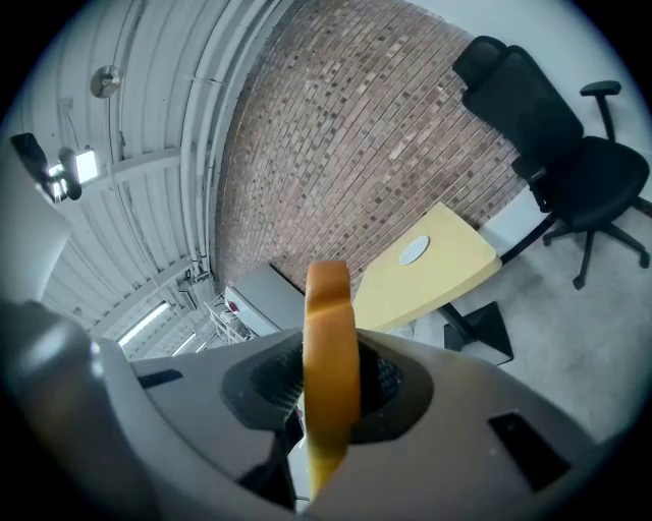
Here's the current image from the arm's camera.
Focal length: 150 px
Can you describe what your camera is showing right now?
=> A tilted fisheye view shows an orange-yellow object in front of a grey gripper, with a pale yellow table, a black office chair, a brick wall and a white ribbed ceiling beyond.
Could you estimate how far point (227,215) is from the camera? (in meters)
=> 1.90
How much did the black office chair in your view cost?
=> I can't tell from the photo.
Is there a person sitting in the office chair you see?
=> No, it's empty.
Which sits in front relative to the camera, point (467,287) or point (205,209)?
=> point (467,287)
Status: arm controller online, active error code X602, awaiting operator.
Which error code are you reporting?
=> X602
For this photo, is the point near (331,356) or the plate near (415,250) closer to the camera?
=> point near (331,356)
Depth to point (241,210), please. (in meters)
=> 1.71
